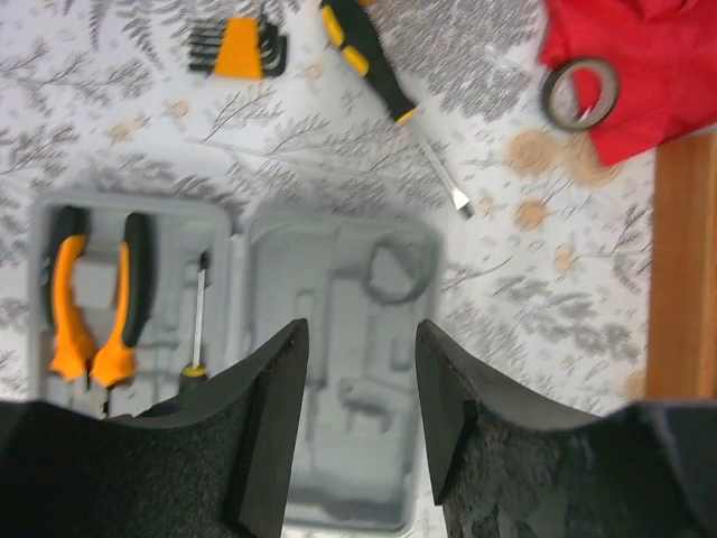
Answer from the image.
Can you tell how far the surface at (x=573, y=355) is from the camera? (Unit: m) 0.292
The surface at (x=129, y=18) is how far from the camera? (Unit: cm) 27.0
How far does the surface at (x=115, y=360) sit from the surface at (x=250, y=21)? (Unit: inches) 8.8
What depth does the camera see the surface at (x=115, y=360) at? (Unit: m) 0.266
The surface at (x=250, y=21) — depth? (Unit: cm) 26.5
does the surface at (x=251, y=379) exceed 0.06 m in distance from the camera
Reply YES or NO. YES.
